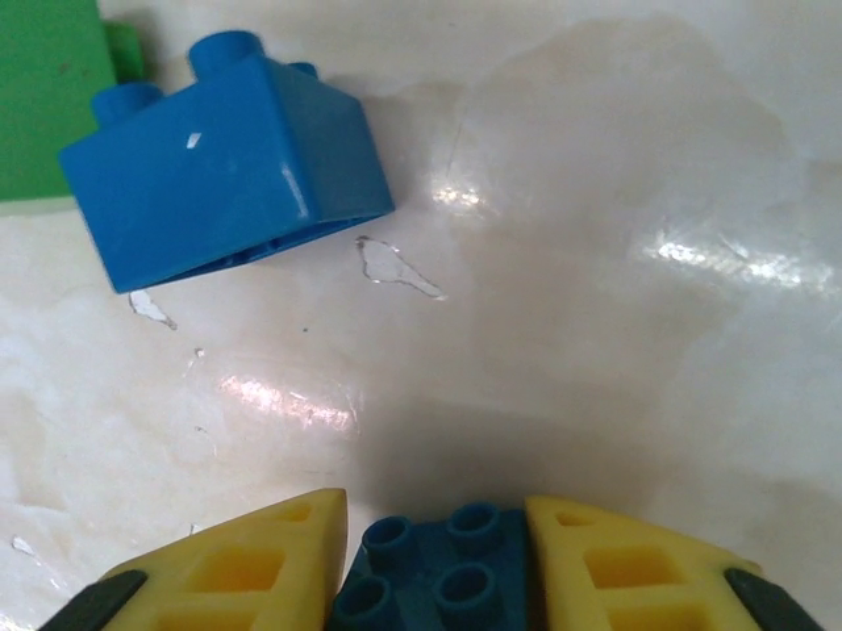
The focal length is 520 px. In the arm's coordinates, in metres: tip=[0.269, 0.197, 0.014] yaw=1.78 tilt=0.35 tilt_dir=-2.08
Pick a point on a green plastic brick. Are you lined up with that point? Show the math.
Green plastic brick: pixel (57, 62)
Spot straight below the gripper: (424, 516)
Offset right in the image: about -0.053 m
Offset up in the image: about 0.076 m
Image right, in the arm's axes = (cos(yaw), sin(yaw)) = (cos(1.78), sin(1.78)) = (-0.208, 0.978)
Image up, in the arm's axes = (-sin(yaw), cos(yaw)) = (-0.978, -0.208)
Move = offset right * image right + offset up * image up = -0.053 * (-0.208, 0.978) + 0.076 * (-0.978, -0.208) = (-0.063, -0.068) m
Goal = tip + move = (0.269, 0.197) + (-0.063, -0.068) = (0.206, 0.129) m
Distance to move = sqrt((-0.063)^2 + (-0.068)^2) = 0.093 m
Lined up (within 0.02 m)? 0.093 >= 0.02, so no
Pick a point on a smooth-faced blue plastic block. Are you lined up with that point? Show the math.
Smooth-faced blue plastic block: pixel (234, 170)
Spot straight below the gripper: (424, 516)
Offset right in the image: about -0.015 m
Offset up in the image: about 0.058 m
Image right, in the arm's axes = (cos(yaw), sin(yaw)) = (cos(1.78), sin(1.78)) = (-0.208, 0.978)
Image up, in the arm's axes = (-sin(yaw), cos(yaw)) = (-0.978, -0.208)
Move = offset right * image right + offset up * image up = -0.015 * (-0.208, 0.978) + 0.058 * (-0.978, -0.208) = (-0.054, -0.027) m
Goal = tip + move = (0.269, 0.197) + (-0.054, -0.027) = (0.215, 0.170) m
Distance to move = sqrt((-0.054)^2 + (-0.027)^2) = 0.060 m
Lined up (within 0.02 m)? 0.060 >= 0.02, so no
